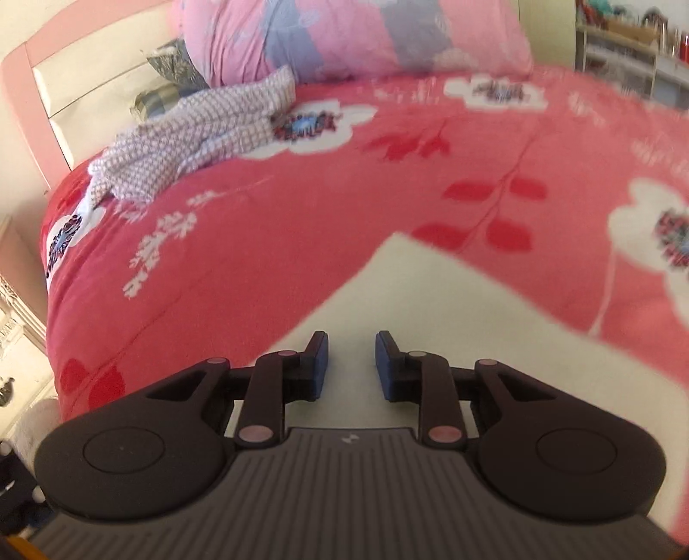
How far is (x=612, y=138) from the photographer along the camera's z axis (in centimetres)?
37.1

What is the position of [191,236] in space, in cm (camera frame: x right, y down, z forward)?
(-17.6, -3.5, 33.3)

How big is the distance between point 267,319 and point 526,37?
0.88 m

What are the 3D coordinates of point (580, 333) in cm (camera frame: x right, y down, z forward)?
(16.3, 4.7, 18.1)

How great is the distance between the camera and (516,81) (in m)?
0.61

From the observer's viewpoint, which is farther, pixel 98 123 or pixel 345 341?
pixel 98 123

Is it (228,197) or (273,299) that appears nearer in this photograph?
(273,299)

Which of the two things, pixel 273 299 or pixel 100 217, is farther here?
pixel 100 217

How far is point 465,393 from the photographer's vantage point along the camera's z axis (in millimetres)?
84

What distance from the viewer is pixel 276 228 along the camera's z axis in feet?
1.04

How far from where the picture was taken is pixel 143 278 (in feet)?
0.97

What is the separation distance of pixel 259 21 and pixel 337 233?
64.2 cm

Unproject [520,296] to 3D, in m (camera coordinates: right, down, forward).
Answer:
(0.128, 0.022, 0.217)

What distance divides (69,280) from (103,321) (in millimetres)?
144

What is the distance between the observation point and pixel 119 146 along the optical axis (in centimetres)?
41.0

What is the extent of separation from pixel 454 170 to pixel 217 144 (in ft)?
1.20

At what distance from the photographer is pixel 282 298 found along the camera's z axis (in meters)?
0.25

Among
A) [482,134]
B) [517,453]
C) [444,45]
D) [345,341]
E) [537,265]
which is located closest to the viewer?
[517,453]

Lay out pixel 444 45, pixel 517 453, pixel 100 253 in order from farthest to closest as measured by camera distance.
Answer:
1. pixel 444 45
2. pixel 100 253
3. pixel 517 453

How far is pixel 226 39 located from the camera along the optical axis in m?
0.60

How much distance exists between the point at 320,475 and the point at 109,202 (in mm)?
623

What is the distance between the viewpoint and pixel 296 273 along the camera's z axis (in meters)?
0.27

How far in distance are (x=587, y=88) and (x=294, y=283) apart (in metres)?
0.89
